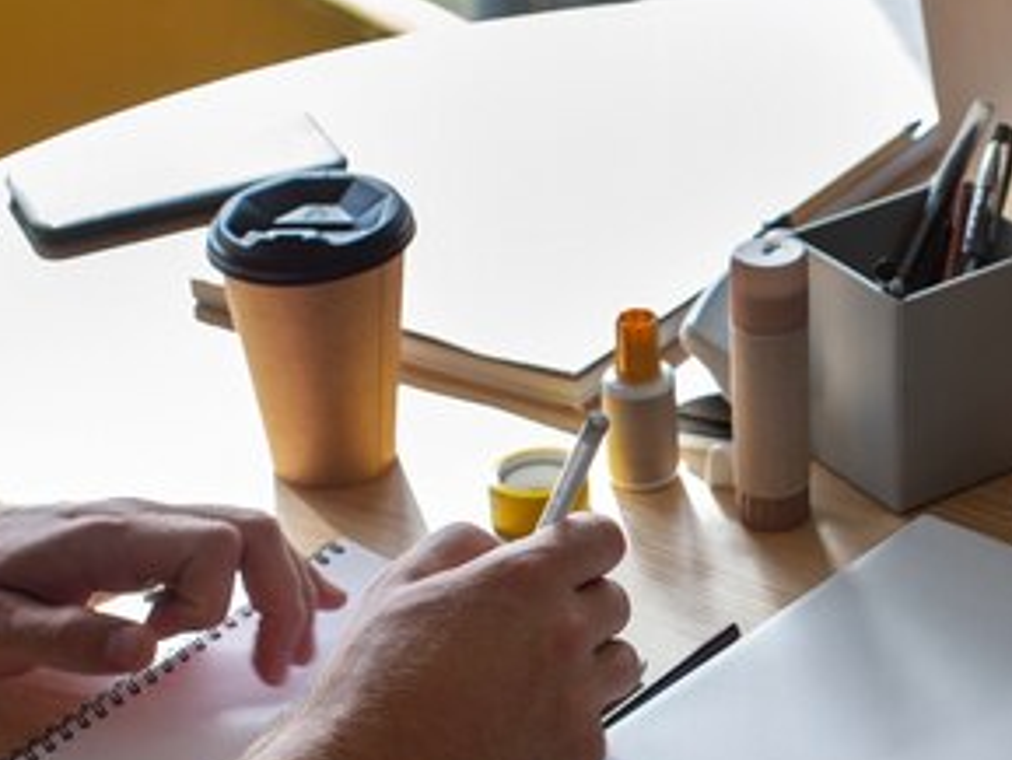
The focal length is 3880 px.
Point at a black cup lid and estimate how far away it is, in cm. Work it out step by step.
Position in the image: (309, 229)
Edge pixels: (208, 243), (411, 215)
Span in the image = √((411 - 208)² + (243 - 215)²) = 205 px
True span ≈ 8.3 cm
Depth = focal length · true span / span in the image = 3880 · 8.3 / 205 = 157.1 cm
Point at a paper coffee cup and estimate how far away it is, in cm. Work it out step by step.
Position in the image: (320, 316)
Edge pixels: (302, 173), (337, 481)
Span in the image = √((337 - 302)² + (481 - 173)²) = 310 px
True span ≈ 12.6 cm
Depth = focal length · true span / span in the image = 3880 · 12.6 / 310 = 157.7 cm
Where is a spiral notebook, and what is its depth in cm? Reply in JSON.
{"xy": [138, 737], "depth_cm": 143.8}
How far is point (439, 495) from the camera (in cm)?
160.7
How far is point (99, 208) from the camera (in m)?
1.818
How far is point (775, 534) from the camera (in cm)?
158.0
